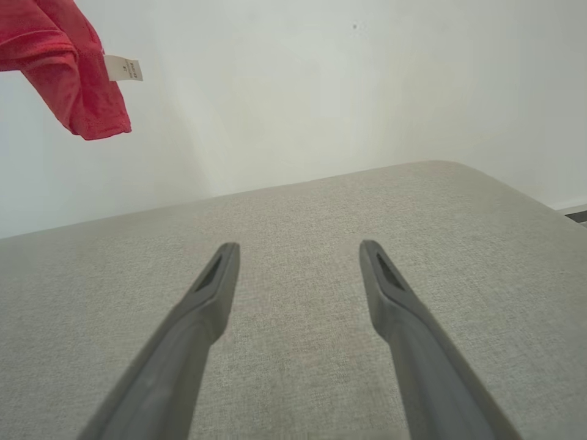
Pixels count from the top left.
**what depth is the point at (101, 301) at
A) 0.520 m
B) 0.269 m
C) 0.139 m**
B) 0.269 m

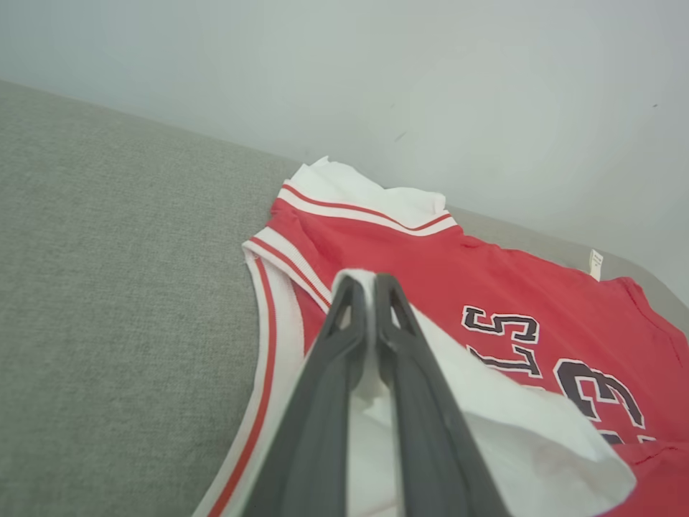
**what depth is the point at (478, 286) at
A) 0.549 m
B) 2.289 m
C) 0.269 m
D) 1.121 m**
C) 0.269 m

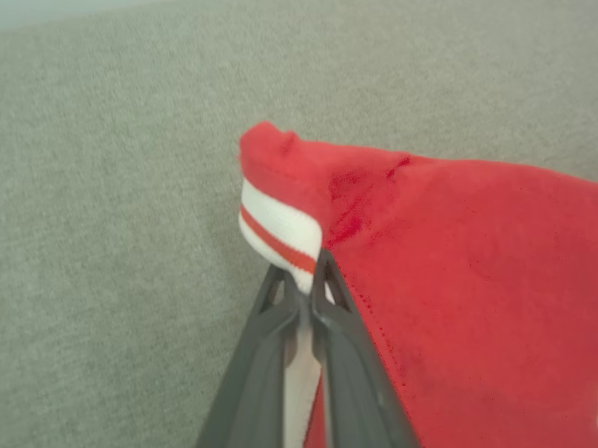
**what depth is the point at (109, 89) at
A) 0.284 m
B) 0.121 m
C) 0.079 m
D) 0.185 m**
D) 0.185 m

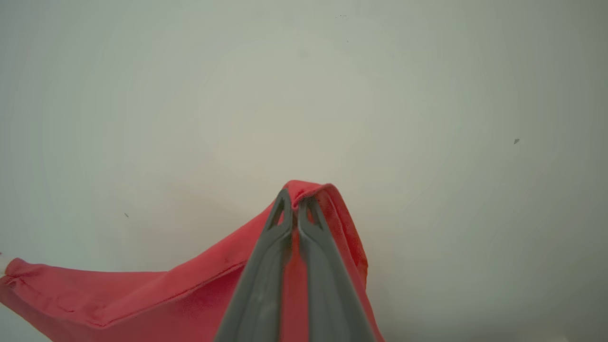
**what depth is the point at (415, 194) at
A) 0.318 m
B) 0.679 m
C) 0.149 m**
A) 0.318 m

